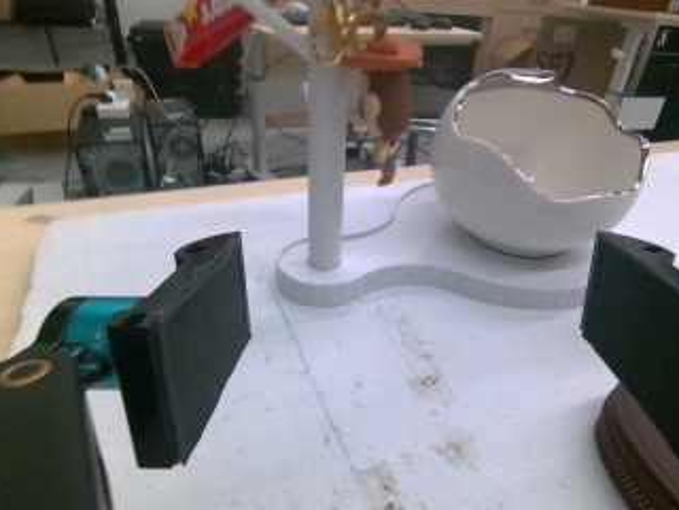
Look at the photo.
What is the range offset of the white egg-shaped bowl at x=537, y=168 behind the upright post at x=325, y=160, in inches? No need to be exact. 4 inches
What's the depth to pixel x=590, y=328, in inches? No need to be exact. 4 inches
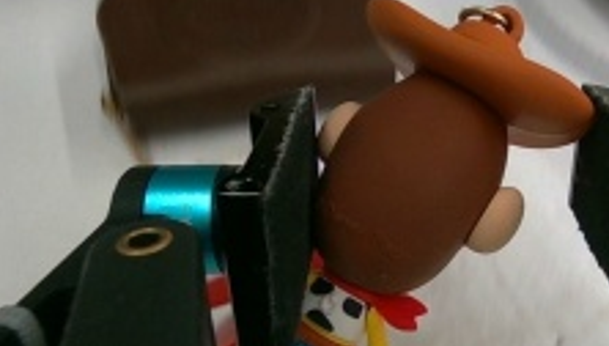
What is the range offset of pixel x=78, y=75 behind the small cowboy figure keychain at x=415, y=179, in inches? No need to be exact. 6 inches
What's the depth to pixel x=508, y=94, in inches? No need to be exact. 4 inches
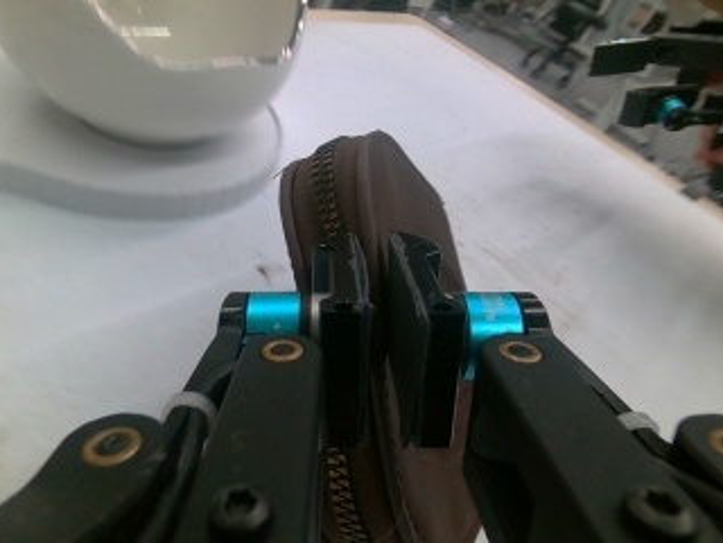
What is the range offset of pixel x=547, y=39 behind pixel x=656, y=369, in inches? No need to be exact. 132 inches
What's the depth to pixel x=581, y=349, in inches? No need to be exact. 11 inches
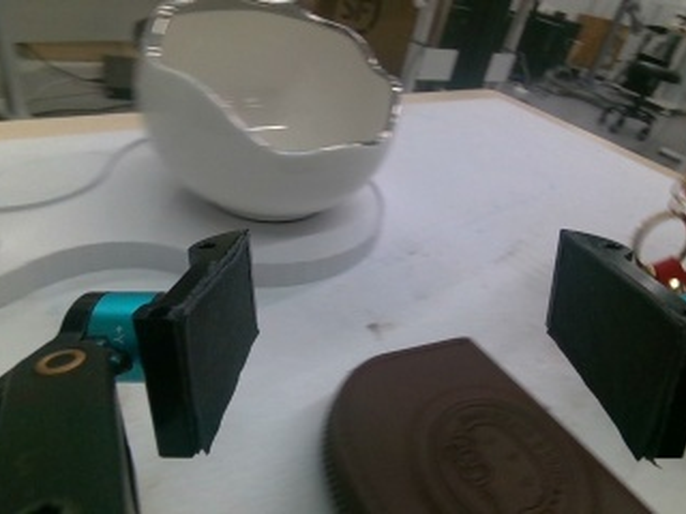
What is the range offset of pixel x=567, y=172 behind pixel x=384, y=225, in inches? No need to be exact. 6 inches
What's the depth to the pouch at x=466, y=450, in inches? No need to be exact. 6 inches
